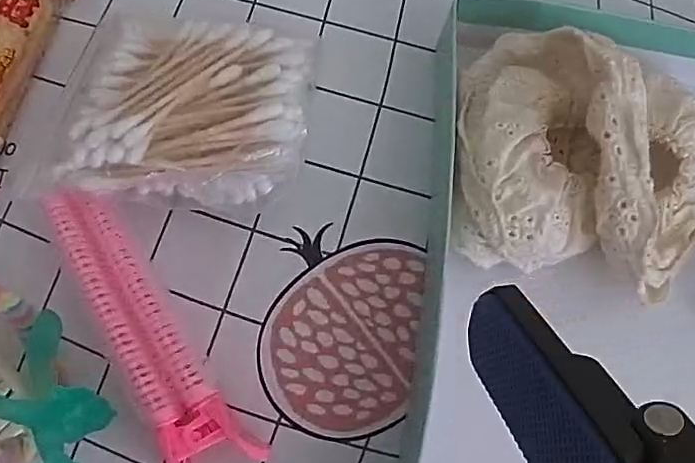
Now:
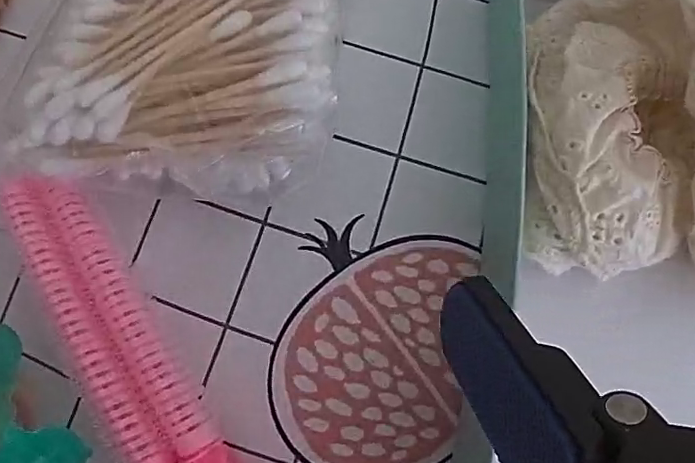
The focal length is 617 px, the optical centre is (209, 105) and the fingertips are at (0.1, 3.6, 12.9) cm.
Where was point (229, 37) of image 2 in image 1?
[224, 85]
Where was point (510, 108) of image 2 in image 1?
[446, 137]
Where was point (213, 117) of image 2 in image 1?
[212, 147]
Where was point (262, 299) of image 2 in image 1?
[252, 289]
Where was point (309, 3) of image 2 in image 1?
[287, 58]
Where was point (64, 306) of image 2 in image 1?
[97, 291]
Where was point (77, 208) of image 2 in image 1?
[108, 217]
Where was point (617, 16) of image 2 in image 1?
[537, 60]
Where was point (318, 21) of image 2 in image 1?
[294, 72]
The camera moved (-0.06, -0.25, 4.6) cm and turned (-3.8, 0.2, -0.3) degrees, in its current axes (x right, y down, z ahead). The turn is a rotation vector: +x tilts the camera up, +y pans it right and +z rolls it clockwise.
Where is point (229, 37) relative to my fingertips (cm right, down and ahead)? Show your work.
In image 1: (224, 85)
Lens distortion: small
Without the rotation = (224, 85) rotated by (3.8, -0.2, 0.3) degrees = (222, 44)
Shift in x = 222 - 229 = -7 px, too small to triangulate
Depth by eye ≈ 15.2 cm
Right of the camera = (x - centre x) * depth / focal length = (229 - 209) * 15.2 / 617 = 0.5 cm
Down from the camera = (y - centre y) * depth / focal length = (37 - 105) * 15.2 / 617 = -1.7 cm
Offset = (right, down, depth) - fingertips = (0.5, -1.7, 15.2) - (0.1, 3.6, 12.9) = (0.4, -5.3, 2.3) cm
If I closed now, would that point be between the fingertips? no
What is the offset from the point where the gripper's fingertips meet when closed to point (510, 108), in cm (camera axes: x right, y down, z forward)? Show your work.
In image 1: (446, 137)
Lens distortion: too large to triangulate
Depth by eye ≈ 14.2 cm
Right of the camera ≈ 7.5 cm
Down from the camera ≈ 0.1 cm
Offset = (right, down, depth) - fingertips = (7.5, 0.1, 14.2) - (0.1, 3.6, 12.9) = (7.4, -3.5, 1.3) cm
If I closed now, would that point be between the fingertips? no
